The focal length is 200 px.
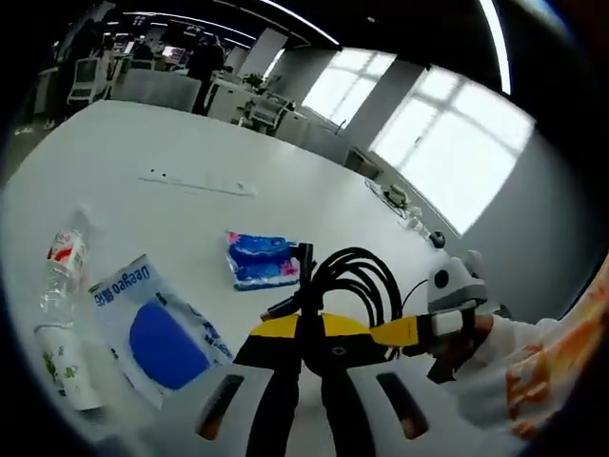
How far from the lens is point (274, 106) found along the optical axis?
278.2 cm

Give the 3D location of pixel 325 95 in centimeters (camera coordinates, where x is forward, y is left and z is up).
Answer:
(341.5, -31.1, 263.1)

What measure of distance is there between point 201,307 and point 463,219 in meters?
2.362

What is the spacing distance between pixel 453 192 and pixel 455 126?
848 mm

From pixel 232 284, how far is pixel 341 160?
149.8 cm

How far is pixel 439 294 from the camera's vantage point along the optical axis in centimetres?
20.1

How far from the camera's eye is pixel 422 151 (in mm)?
2111

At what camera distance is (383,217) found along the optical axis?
98.0cm

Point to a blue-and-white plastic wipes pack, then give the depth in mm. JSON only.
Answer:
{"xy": [157, 328], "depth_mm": 152}

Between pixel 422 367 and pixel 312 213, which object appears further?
pixel 312 213

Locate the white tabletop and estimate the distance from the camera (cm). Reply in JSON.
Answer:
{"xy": [171, 143], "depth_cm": 44.3}

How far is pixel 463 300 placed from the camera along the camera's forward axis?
164 mm

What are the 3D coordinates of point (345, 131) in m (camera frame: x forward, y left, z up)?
(2.979, -0.576, 1.543)

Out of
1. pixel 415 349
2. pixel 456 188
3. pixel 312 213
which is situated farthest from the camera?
pixel 456 188

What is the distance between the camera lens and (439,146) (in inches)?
76.03

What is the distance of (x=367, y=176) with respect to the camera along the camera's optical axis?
7.831 ft

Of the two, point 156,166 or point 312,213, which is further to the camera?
point 312,213

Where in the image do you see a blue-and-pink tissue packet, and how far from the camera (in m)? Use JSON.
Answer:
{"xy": [262, 260], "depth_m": 0.320}

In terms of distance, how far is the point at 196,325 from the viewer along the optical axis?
192mm

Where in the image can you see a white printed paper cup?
(67, 371)

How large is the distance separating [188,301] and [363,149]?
2.954 metres
